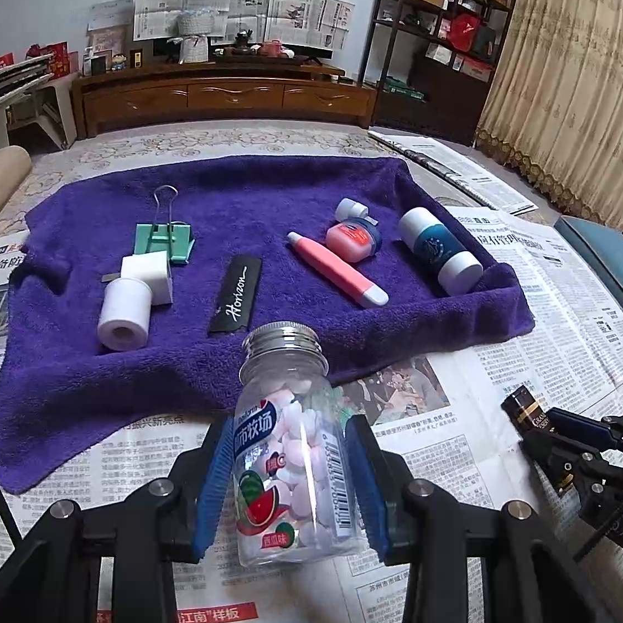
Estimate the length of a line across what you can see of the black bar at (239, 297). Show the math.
True size ~ 2.2 cm
Edge pixels: (219, 291), (254, 302)
Apparent size = sqrt((254 - 219)**2 + (302 - 291)**2) = 37 px
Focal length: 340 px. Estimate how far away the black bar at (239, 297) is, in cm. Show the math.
Distance from the camera = focal length * true size / apparent size = 340 * 2.2 / 37 = 20.2 cm
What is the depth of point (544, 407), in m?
0.19
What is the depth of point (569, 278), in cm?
31.8
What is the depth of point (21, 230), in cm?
24.8
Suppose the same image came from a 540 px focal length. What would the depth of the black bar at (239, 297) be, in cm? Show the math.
Distance from the camera = focal length * true size / apparent size = 540 * 2.2 / 37 = 32.1 cm
